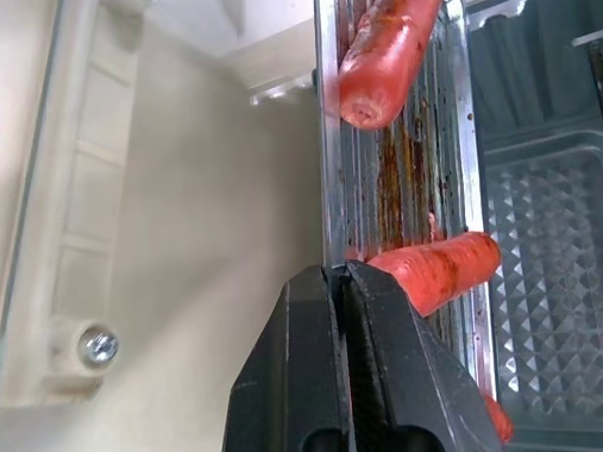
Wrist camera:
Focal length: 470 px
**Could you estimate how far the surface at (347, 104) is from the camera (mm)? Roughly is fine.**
107

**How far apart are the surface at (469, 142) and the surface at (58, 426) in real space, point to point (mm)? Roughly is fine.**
220

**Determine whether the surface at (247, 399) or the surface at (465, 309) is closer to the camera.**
surface at (247, 399)

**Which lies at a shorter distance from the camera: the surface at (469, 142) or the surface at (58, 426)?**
surface at (58, 426)

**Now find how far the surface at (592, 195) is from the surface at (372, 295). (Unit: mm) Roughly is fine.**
289

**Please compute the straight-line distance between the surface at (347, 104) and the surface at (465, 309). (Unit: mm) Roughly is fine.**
156

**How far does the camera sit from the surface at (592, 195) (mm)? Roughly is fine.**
302

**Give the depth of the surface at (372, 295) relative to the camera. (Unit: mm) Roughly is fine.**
76

